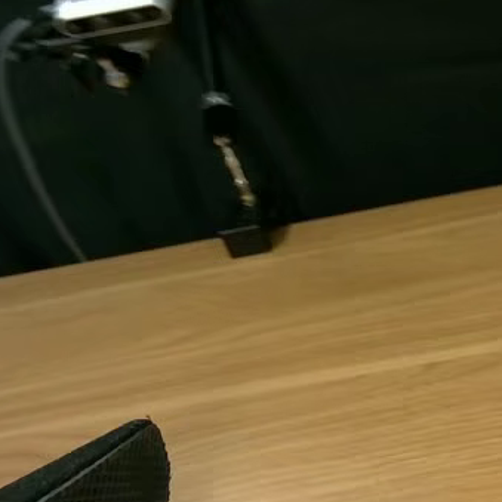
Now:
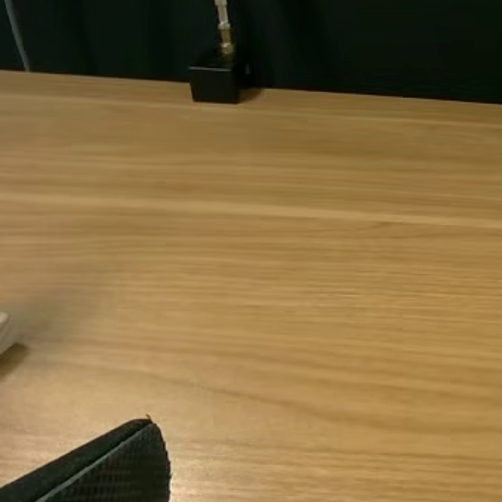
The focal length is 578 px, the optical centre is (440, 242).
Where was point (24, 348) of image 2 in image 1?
out of view
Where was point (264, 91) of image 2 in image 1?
[292, 228]
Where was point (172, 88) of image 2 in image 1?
[210, 247]
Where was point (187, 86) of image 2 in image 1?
[222, 242]
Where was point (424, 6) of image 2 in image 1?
[416, 105]
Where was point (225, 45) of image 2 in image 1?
[247, 197]
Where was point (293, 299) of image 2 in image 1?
[366, 476]
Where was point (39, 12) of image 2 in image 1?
[79, 200]
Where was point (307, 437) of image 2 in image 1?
out of view
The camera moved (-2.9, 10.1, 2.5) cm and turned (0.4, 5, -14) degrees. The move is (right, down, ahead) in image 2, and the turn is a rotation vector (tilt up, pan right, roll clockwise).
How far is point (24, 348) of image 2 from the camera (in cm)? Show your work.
Match in image 1: out of view, so can't triangulate
Depth by eye: about 29.5 cm
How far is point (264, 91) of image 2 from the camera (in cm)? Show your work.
Match in image 1: (292, 228)
Lens distortion: small
Corrected for the turn = (292, 228) rotated by (-0.4, -5, 14) degrees = (245, 189)
Parallax in y = 189 - 91 = 98 px
Pixels from centre = 189 - 242 = -53 px
Depth = (focal length * move down - pixels from centre * move ahead) / parallax = (578 * 10.1 - (-53) * 2.5) / 98 = (5837.8 - (-132.5)) / 98 = 5970.3 / 98 = 60.9 cm
